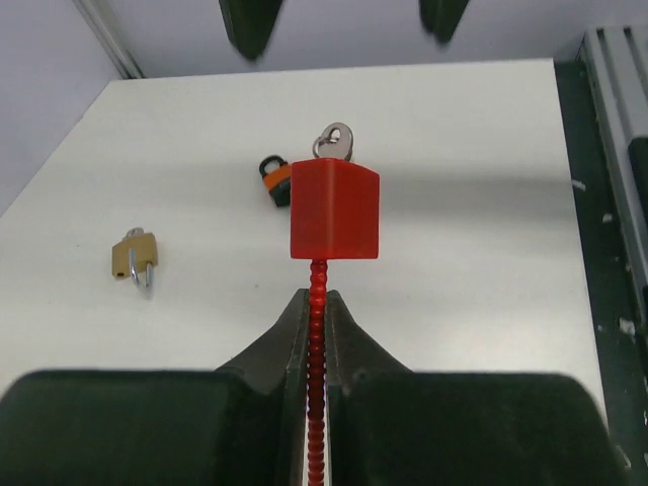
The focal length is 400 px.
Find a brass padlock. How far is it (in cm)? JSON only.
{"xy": [136, 252], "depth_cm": 42.2}
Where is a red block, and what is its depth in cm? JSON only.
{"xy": [334, 191], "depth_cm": 11.8}
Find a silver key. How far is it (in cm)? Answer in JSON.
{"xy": [334, 144], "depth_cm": 12.9}
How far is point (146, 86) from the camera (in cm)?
65.5
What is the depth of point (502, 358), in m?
0.31
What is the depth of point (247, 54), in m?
0.14
